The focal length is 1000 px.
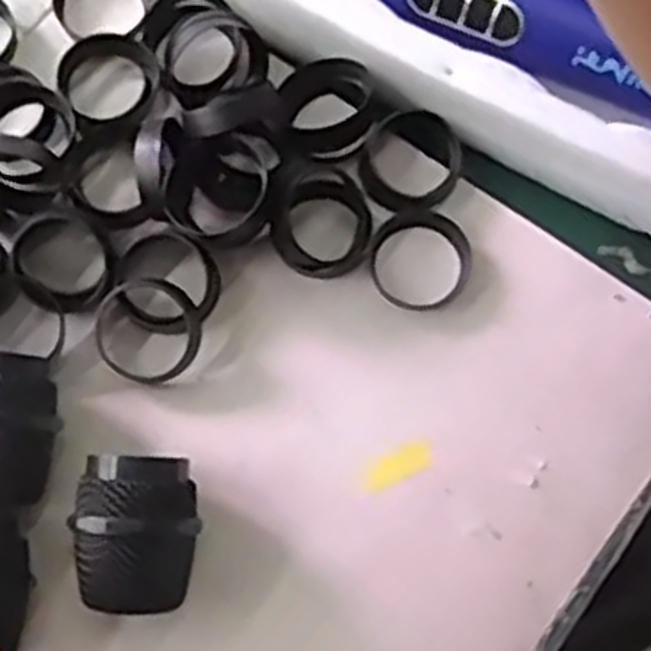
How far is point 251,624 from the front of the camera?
1.281ft

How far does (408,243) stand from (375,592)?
152 millimetres

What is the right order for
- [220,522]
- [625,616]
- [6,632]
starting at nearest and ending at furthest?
[6,632], [220,522], [625,616]

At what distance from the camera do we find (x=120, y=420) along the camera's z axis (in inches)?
16.37

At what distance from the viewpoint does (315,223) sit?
457 mm

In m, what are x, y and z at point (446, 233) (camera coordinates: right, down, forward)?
(0.053, -0.040, 0.444)

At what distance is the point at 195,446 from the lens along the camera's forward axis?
412 mm

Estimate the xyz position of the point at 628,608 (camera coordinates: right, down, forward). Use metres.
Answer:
(0.172, 0.160, 0.558)

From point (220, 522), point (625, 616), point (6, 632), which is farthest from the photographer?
point (625, 616)

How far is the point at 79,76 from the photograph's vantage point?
1.539 ft

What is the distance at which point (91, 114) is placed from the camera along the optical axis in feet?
1.524

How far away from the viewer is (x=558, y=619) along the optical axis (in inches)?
15.51

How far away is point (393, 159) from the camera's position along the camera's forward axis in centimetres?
46.0

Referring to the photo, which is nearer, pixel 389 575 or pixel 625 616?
pixel 389 575

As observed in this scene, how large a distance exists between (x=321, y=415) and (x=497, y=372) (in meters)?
0.078

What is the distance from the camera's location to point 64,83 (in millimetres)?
449

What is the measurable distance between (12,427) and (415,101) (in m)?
0.222

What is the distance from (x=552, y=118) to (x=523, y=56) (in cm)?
3.3

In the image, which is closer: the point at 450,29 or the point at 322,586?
the point at 322,586

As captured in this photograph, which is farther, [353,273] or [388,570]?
[353,273]

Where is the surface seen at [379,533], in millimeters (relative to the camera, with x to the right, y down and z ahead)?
(22, 85, 404)

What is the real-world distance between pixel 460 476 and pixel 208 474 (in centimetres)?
10.4

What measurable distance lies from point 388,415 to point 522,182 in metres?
0.125
